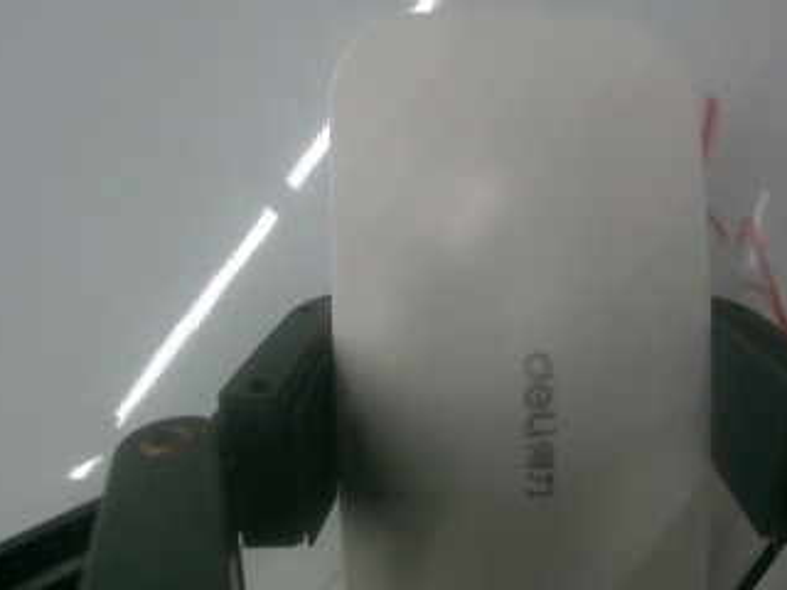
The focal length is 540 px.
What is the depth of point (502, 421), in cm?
7.9
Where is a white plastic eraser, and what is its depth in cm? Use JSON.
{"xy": [515, 247], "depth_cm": 7.9}
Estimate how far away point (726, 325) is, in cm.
8.0
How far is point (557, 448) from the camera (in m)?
0.079
